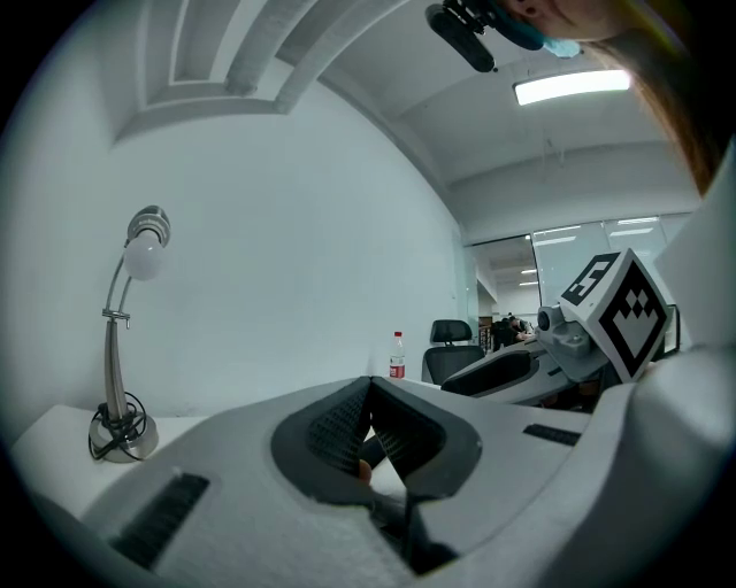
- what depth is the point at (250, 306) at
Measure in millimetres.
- Around 436 mm.
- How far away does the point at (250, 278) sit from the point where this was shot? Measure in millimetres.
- It's about 441 mm away.
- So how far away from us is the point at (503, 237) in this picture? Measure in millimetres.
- About 2221 mm from the camera.
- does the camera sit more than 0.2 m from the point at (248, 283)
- yes
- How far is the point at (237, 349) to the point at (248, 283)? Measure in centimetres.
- It's about 19.0 cm.
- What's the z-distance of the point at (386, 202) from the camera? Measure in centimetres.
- Roughly 96.8 cm from the viewpoint.
